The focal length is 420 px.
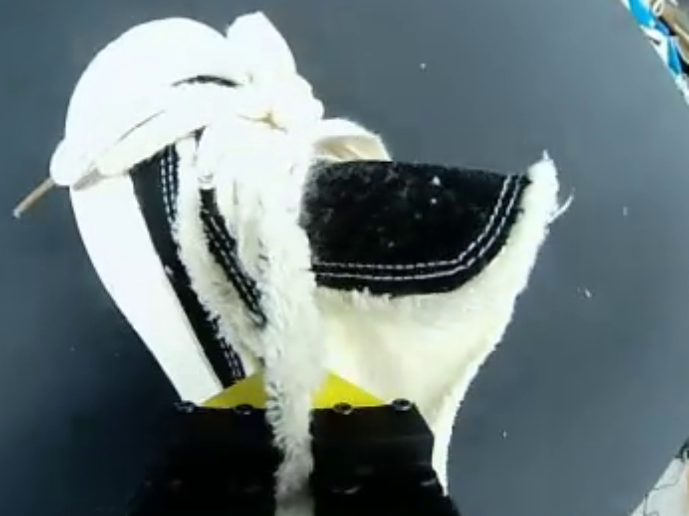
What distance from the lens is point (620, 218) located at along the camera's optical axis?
302 mm

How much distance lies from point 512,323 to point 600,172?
0.168 meters

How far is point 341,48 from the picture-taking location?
0.848ft

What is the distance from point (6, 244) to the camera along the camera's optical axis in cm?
17.3

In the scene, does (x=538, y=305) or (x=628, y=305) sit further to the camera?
(x=628, y=305)

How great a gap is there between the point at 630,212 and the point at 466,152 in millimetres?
180

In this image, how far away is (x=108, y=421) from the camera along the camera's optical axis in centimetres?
17.3

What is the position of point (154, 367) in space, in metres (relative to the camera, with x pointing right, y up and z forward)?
(-0.091, -0.056, 0.186)

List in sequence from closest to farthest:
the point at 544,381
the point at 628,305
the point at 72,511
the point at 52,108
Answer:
the point at 72,511 < the point at 52,108 < the point at 544,381 < the point at 628,305

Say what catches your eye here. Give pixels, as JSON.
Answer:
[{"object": "white laces", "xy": [224, 84]}, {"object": "shoe", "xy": [313, 246]}]

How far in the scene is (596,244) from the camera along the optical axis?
0.286 metres

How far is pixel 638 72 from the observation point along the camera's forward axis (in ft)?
1.254

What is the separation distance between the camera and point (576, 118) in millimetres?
314

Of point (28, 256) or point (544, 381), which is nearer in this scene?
point (28, 256)

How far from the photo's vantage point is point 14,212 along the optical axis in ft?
0.583

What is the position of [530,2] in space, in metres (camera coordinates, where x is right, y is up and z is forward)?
(0.201, 0.252, 0.344)

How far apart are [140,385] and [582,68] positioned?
446mm

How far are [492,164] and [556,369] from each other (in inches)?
5.72
